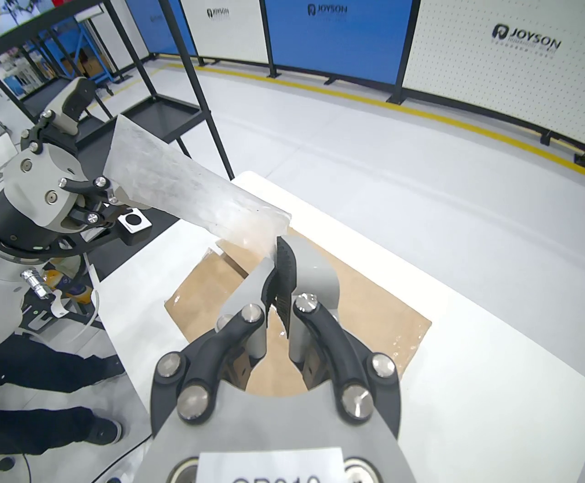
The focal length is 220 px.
From where the picture was taken, the spot at pixel <64, 370> is about 0.72m away.
The real-world distance between the spot at pixel <297, 184> and the spot at pixel <473, 79> is approximately 1.60m.
In terms of distance to the camera, between the spot at pixel <88, 438> and the spot at pixel <297, 184> the larger belongs to the spot at pixel <297, 184>.
The spot at pixel <213, 336> and the spot at pixel <425, 84> differ in depth, and the closer of them is the spot at pixel <213, 336>.
The distance separating the spot at pixel <489, 376> and the spot at pixel <213, 336> is roughly 0.51m.
The estimated depth of the spot at pixel <489, 376> from the camera is 0.35m.
In camera coordinates, the spot at pixel <473, 79> has a depth of 1.51m.
